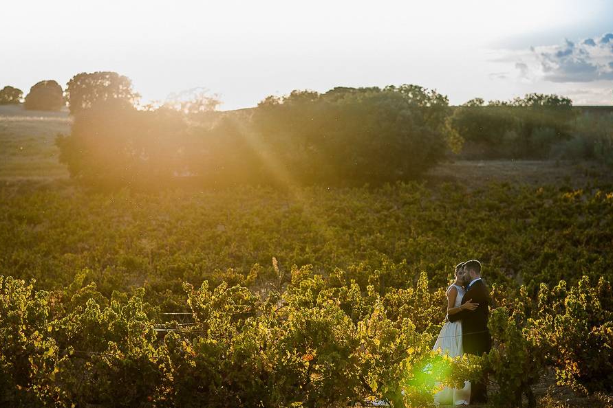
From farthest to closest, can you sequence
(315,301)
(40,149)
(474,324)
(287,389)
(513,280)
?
(40,149) > (513,280) > (315,301) > (474,324) > (287,389)

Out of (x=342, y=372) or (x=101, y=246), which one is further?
(x=101, y=246)

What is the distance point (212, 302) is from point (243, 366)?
2.93 m

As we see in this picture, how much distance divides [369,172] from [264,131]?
293 inches

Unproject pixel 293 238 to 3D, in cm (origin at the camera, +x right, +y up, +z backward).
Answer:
(-50, -130, -2557)

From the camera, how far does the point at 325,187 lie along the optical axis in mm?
38359

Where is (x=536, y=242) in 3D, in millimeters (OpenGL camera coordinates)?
(8398, -1421, -24485)

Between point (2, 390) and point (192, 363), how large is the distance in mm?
2937

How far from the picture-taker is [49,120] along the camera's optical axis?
246 ft

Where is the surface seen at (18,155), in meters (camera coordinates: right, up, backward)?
(-21.90, 3.69, -50.79)

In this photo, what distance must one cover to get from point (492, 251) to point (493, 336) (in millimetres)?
15419

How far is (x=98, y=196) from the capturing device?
113 feet

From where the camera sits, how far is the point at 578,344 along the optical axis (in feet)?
28.3

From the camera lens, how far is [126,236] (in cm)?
2613

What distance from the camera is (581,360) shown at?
340 inches

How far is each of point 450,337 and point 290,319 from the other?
8.25 ft

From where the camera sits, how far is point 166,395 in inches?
303

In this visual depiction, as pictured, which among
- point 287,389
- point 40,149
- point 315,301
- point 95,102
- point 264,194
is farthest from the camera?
point 40,149

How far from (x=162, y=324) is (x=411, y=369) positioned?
582 cm

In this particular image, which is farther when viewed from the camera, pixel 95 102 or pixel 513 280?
pixel 95 102

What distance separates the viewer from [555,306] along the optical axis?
10750mm

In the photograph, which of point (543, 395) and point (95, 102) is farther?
point (95, 102)

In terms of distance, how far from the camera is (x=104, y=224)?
92.7 feet
